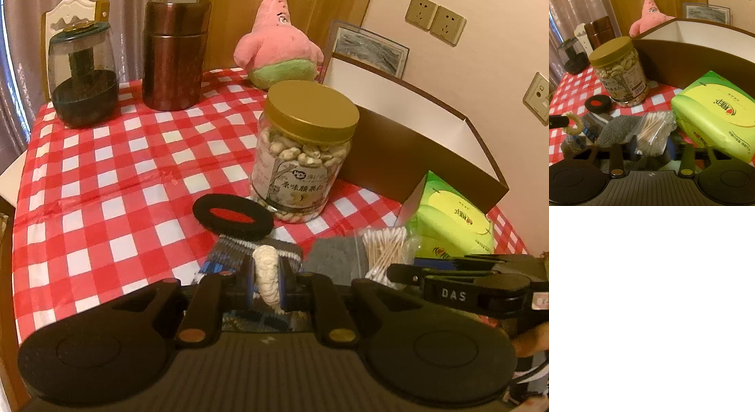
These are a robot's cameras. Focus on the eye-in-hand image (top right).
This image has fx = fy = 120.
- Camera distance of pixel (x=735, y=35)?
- 26.1 cm.
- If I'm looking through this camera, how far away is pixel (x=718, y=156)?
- 7.2 cm.
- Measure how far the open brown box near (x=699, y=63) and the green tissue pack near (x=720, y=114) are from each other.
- 10.6 cm.
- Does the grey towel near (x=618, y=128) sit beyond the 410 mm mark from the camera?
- No.
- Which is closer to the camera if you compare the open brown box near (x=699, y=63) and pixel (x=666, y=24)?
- The open brown box near (x=699, y=63).
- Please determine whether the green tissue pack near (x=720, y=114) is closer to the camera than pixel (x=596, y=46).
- Yes.
